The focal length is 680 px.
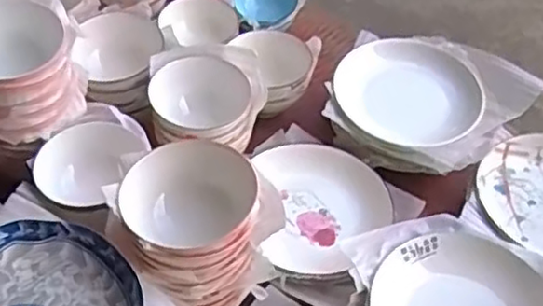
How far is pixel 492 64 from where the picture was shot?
3.119 feet

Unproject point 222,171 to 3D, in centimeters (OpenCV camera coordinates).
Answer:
(-4.9, 1.8, 67.8)

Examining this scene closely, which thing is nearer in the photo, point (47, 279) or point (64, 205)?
point (47, 279)

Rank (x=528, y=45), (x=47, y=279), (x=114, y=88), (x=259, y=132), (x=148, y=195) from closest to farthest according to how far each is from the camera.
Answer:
(x=47, y=279) < (x=148, y=195) < (x=114, y=88) < (x=259, y=132) < (x=528, y=45)

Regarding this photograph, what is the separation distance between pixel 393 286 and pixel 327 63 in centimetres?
44.5

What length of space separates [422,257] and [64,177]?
41.7cm

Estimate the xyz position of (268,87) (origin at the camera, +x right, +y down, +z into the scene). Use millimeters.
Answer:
(-4, -88, 912)

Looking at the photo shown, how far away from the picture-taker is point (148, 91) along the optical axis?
856mm

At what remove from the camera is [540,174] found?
906mm

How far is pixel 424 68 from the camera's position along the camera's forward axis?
0.954m

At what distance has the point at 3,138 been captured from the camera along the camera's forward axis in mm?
766

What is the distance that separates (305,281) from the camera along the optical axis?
76.2 cm

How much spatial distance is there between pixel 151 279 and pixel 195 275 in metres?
0.041

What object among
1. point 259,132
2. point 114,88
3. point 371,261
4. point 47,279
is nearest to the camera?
point 47,279

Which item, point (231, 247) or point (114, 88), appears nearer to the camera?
point (231, 247)

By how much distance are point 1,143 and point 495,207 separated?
0.607 m

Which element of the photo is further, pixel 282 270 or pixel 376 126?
pixel 376 126

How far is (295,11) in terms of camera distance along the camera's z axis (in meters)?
1.094

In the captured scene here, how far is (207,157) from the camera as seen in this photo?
67.6cm

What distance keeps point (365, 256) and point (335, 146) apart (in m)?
0.184

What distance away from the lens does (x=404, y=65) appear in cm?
96.3

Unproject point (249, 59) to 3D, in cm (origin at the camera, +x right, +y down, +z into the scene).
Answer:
(-2.8, -11.8, 86.0)

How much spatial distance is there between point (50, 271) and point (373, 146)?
1.462 ft
